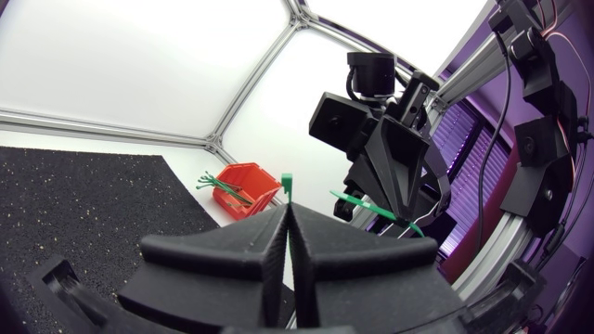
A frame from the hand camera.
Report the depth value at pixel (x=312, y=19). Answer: It's about 84.1 centimeters away.
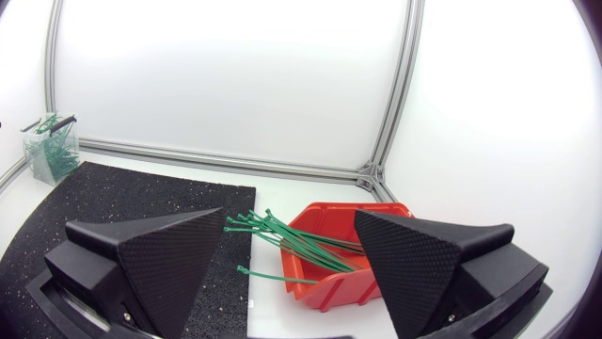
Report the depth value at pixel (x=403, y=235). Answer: It's about 6.2 centimeters away.
